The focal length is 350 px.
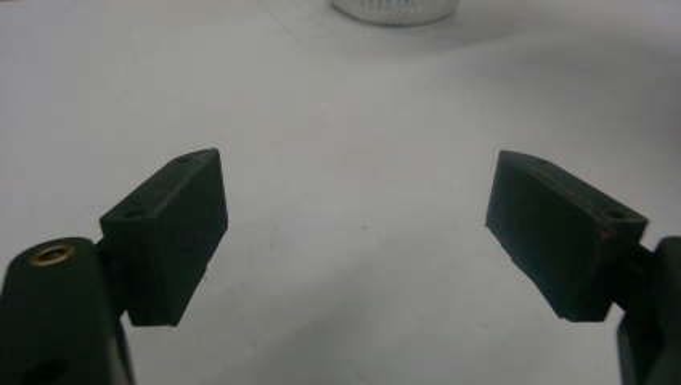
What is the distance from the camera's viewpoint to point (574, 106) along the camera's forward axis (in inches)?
9.45

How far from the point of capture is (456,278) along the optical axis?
0.146m

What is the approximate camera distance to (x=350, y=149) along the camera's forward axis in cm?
19.4

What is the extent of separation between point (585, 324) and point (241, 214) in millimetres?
150

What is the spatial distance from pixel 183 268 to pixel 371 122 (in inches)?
6.12

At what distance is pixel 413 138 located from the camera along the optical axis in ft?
0.671

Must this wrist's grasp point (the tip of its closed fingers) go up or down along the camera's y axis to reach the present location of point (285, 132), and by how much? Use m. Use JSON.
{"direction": "up", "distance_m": 0.030}

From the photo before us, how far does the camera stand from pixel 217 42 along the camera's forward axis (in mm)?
262

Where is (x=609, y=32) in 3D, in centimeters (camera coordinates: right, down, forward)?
(25.4, -15.2, 32.7)

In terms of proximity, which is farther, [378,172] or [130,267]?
[378,172]

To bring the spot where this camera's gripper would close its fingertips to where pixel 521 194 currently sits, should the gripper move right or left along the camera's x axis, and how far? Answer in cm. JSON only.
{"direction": "right", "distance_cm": 4.2}

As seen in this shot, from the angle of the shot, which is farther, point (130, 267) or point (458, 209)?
point (458, 209)

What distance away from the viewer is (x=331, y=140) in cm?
19.9

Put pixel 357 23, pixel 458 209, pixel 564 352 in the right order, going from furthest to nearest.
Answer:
pixel 357 23
pixel 458 209
pixel 564 352

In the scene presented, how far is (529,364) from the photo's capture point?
0.125 metres

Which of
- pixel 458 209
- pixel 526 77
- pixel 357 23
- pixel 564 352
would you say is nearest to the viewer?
pixel 564 352

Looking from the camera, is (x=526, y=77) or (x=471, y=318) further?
(x=526, y=77)

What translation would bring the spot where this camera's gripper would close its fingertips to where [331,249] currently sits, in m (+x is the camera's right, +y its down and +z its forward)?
(-0.009, 0.029, 0.044)

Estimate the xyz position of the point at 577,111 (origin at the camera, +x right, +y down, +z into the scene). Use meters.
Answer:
(0.162, -0.056, 0.236)

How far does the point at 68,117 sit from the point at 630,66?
0.407 metres

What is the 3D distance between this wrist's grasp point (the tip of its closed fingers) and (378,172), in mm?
78

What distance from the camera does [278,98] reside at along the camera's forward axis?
22.1 cm

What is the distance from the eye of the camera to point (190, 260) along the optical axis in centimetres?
8.2

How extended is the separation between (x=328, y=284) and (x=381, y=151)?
8.6 cm

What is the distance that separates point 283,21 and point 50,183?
211mm

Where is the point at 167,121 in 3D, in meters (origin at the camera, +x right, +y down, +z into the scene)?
(-0.099, -0.041, 0.199)

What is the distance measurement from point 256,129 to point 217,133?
2.1cm
